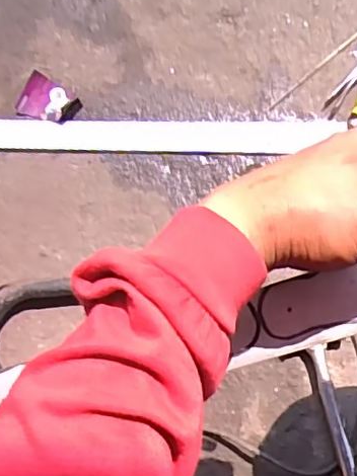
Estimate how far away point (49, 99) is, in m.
0.729
